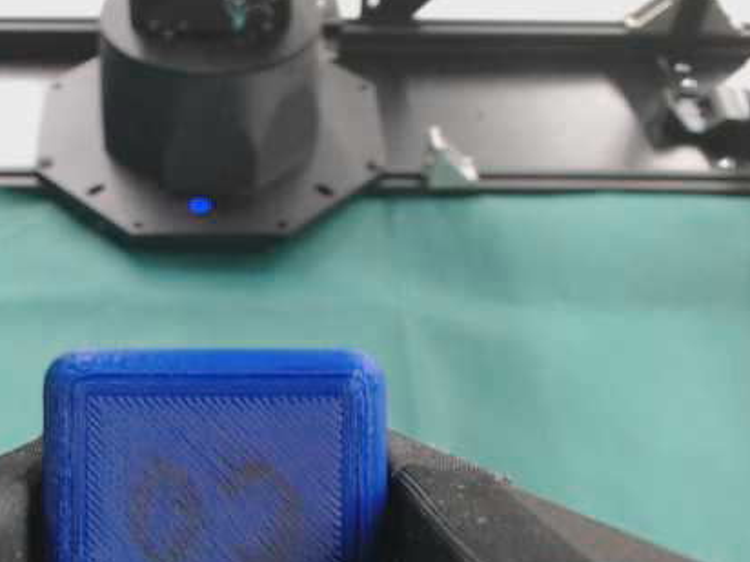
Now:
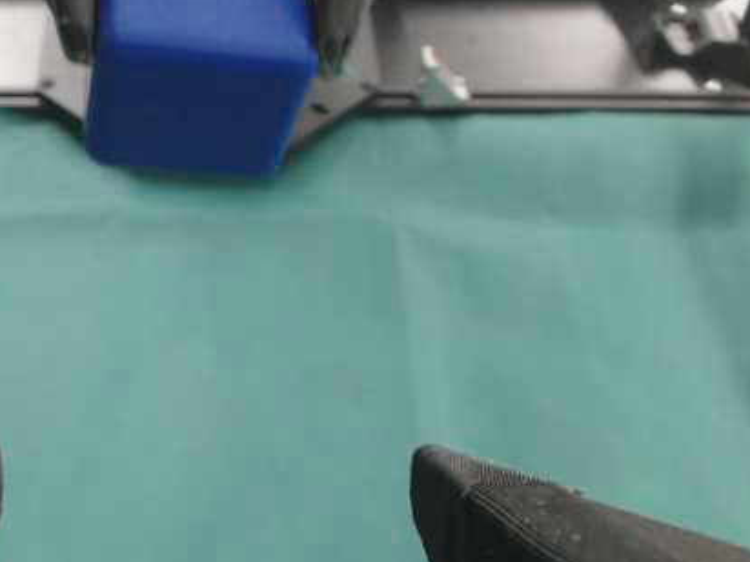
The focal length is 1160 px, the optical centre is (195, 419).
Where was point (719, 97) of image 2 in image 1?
[733, 177]
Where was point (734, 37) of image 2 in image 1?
[747, 114]
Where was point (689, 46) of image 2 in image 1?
[700, 123]
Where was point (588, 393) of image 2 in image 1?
[605, 492]
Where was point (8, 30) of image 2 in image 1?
[6, 104]
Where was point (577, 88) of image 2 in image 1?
[588, 167]
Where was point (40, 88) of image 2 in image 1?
[39, 167]
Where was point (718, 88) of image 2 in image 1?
[731, 167]
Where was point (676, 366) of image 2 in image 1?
[695, 463]
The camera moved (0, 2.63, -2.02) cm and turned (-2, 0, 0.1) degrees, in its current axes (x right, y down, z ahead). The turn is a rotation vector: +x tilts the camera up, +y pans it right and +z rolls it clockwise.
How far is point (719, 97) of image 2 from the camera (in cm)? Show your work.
Match in image 1: (733, 177)
Lens distortion: small
Corrected for the turn = (733, 177) rotated by (2, 0, -0.1) degrees = (737, 133)
Parallax in y = 133 − 97 = 36 px
Pixels from centre = 133 − 419 = -286 px
Depth = (focal length × move down − pixels from centre × move ahead) / parallax = (1160 × 2.63 − (-286) × (-2.02)) / 36 = (3050.8 − 577.72) / 36 = 2473.08 / 36 = 68.7 cm
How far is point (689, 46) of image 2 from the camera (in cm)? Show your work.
Match in image 1: (700, 123)
Lens distortion: small
Corrected for the turn = (700, 123) rotated by (2, 0, -0.1) degrees = (704, 79)
Parallax in y = 79 − 46 = 33 px
Pixels from centre = 79 − 419 = -340 px
Depth = (focal length × move down − pixels from centre × move ahead) / parallax = (1160 × 2.63 − (-340) × (-2.02)) / 33 = (3050.8 − 686.8) / 33 = 2364 / 33 = 71.6 cm
